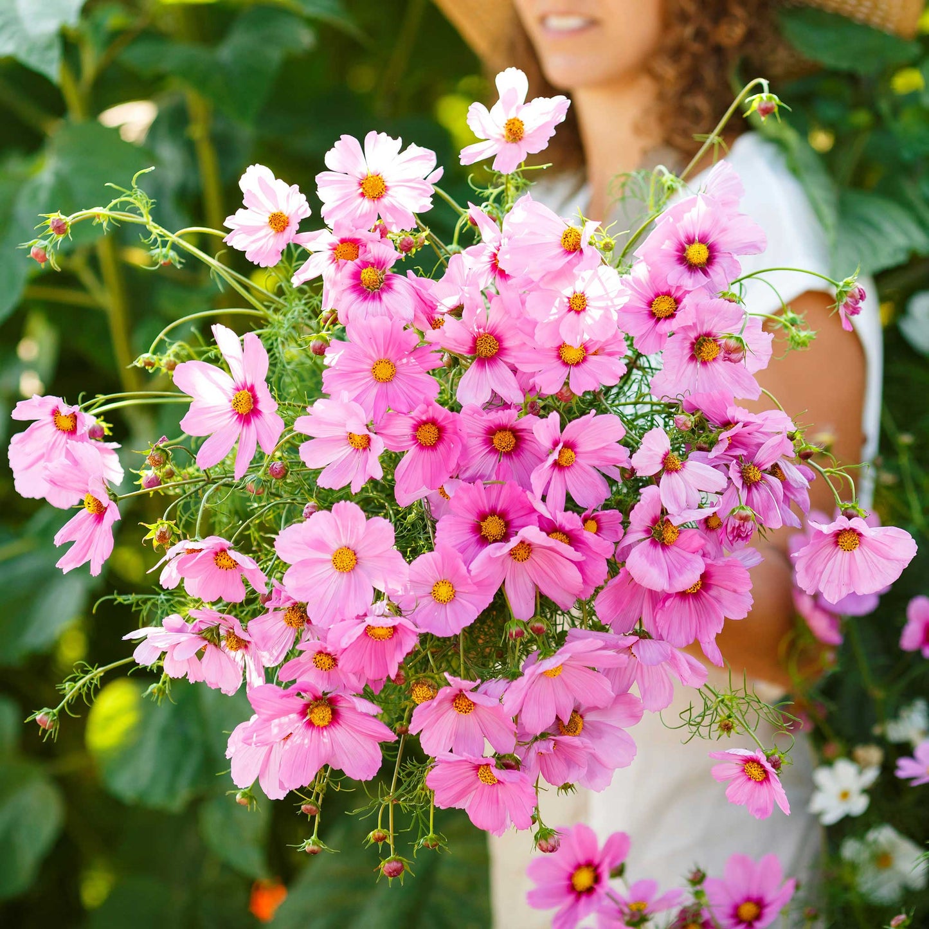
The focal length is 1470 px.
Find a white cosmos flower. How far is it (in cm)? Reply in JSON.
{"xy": [841, 789], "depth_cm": 117.9}
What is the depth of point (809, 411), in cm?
117.3
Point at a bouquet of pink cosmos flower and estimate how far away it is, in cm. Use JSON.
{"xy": [458, 485], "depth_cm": 72.3}
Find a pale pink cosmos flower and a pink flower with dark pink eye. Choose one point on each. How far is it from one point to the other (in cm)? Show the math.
Pale pink cosmos flower: pixel (231, 401), depth: about 74.7 cm
Pink flower with dark pink eye: pixel (317, 733), depth: about 73.4 cm
Offset in the image plane: about 17.2 cm
Depth offset = 74.7 - 73.4 = 1.3 cm
Total distance = sqrt(offset in the image plane^2 + depth offset^2) = sqrt(17.2^2 + 1.3^2) = 17.2 cm
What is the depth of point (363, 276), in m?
0.730
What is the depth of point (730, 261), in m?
0.736
